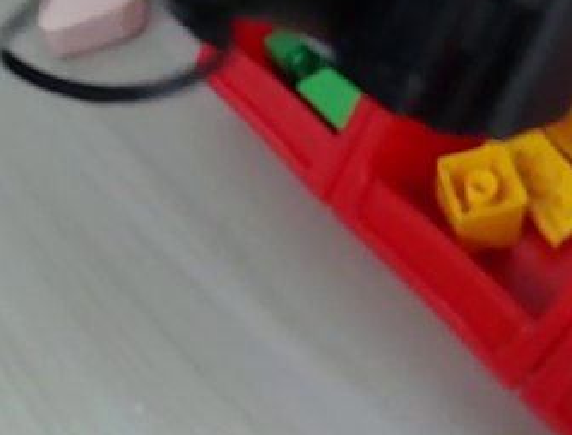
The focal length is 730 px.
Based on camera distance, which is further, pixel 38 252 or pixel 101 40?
pixel 101 40

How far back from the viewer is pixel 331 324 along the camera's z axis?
0.33 meters

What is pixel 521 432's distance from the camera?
0.943ft

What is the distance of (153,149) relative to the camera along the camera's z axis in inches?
15.82

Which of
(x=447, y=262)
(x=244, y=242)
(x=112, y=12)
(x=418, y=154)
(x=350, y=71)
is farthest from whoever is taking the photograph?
(x=112, y=12)

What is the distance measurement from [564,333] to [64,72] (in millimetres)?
346

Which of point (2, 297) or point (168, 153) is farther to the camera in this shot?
point (168, 153)

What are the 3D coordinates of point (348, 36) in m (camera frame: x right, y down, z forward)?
(0.017, -0.050, 0.197)

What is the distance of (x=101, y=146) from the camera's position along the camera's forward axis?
40.9cm

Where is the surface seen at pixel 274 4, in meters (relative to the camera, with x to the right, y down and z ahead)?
(-0.004, -0.054, 0.178)

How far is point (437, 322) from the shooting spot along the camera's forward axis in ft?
1.06

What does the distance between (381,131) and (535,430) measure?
147 millimetres

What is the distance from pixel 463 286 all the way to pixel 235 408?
0.379 feet

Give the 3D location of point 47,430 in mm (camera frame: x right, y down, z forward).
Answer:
(-118, 104, 321)

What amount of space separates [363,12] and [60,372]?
0.24 m

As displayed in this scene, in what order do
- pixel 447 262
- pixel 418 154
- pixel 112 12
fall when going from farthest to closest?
pixel 112 12 → pixel 418 154 → pixel 447 262

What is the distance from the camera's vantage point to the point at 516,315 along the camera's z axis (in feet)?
0.89

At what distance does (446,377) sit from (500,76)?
159 millimetres

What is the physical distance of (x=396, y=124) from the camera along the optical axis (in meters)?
0.30

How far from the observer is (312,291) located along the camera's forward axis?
0.34 meters

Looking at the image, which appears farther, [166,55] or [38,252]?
[166,55]

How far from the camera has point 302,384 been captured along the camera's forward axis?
1.041 ft

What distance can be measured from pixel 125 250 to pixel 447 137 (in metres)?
0.17
